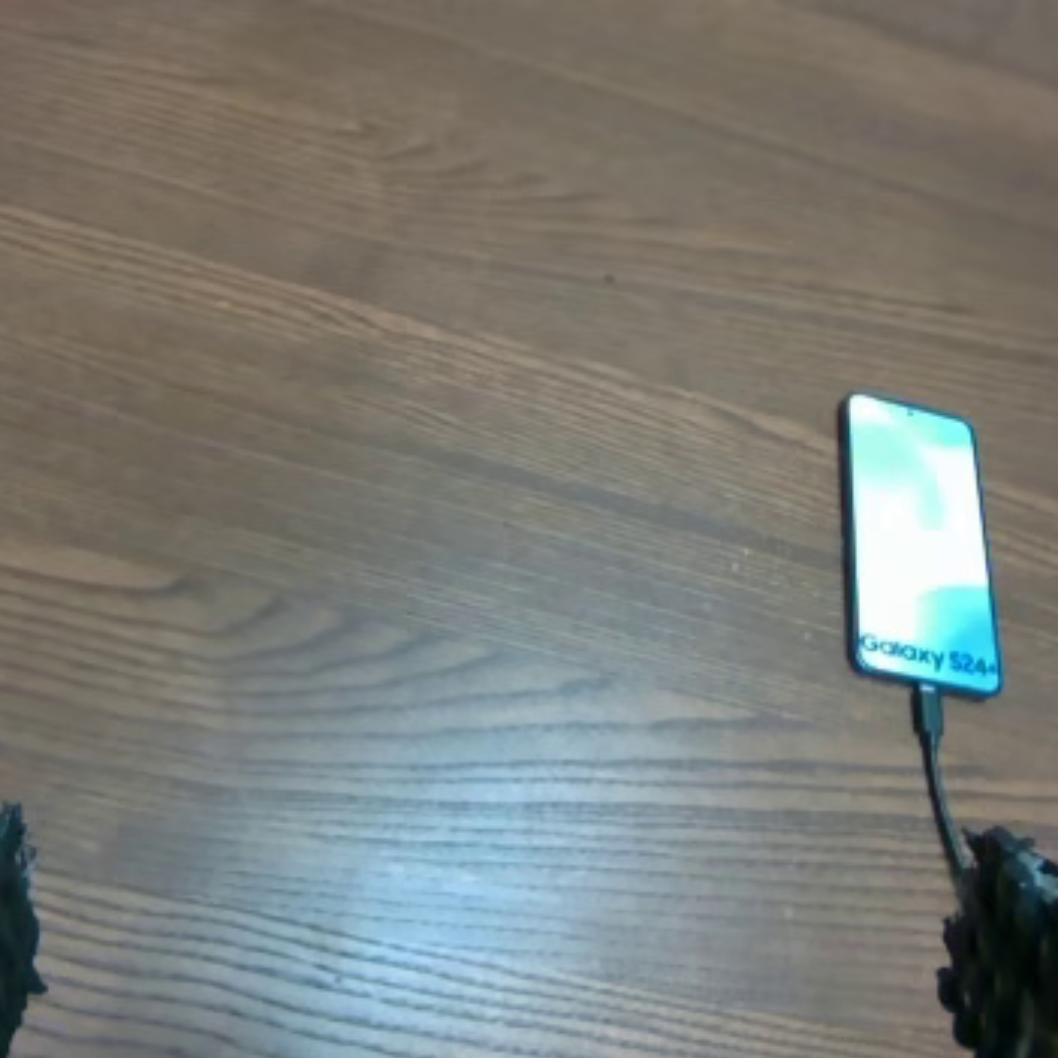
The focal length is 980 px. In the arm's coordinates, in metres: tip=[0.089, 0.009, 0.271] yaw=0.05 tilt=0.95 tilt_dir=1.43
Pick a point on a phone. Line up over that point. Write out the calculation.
Phone: pixel (920, 619)
Going straight down, the gripper lands at: (293, 993)
Error right in the picture ≈ 0.277 m
Error up in the picture ≈ 0.165 m
Picture right, in the arm's axes = (cos(yaw), sin(yaw)) = (cos(0.05), sin(0.05)) = (0.999, 0.050)
Picture up, in the arm's axes = (-sin(yaw), cos(yaw)) = (-0.050, 0.999)
Move = error right * picture right + error up * picture up = 0.277 * (0.999, 0.050) + 0.165 * (-0.050, 0.999) = (0.268, 0.179) m
Goal = tip + move = (0.089, 0.009) + (0.268, 0.179) = (0.357, 0.188) m
Length of the move = sqrt(0.268^2 + 0.179^2) = 0.322 m
Lined up already (within 0.02 m)? 0.322 >= 0.02, so no
